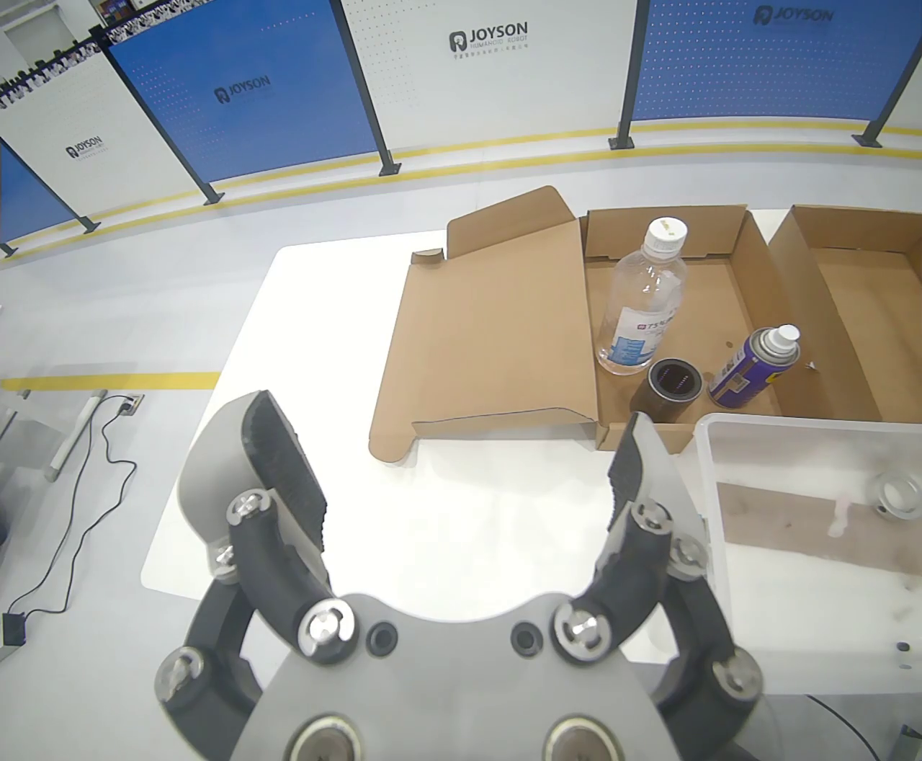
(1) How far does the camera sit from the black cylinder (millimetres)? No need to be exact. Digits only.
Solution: 343
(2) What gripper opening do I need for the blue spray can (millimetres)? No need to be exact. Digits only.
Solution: 43
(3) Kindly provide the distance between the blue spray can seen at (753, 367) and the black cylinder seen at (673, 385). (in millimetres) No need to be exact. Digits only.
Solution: 70
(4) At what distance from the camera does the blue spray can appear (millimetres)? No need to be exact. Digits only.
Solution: 314
